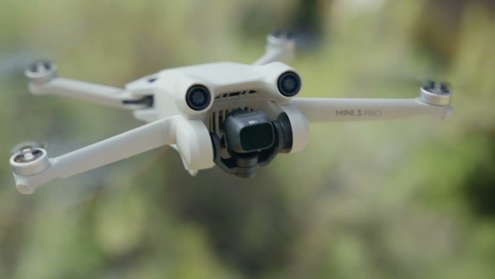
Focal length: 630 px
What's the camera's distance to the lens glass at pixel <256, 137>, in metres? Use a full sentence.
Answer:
The lens glass at pixel <256, 137> lies at roughly 0.309 m from the camera.
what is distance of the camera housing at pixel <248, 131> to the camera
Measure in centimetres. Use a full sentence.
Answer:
The estimated depth of the camera housing at pixel <248, 131> from the camera is 30.6 cm.
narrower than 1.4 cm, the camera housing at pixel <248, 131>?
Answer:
No
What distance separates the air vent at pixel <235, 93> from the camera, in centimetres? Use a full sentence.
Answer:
Relative to the camera, the air vent at pixel <235, 93> sits at a depth of 32.8 cm.
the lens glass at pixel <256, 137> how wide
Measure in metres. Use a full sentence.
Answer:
The lens glass at pixel <256, 137> has a width of 0.017 m.
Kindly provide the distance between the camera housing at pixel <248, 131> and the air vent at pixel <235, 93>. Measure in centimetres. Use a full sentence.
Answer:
The direct distance between the camera housing at pixel <248, 131> and the air vent at pixel <235, 93> works out to 3.0 cm.
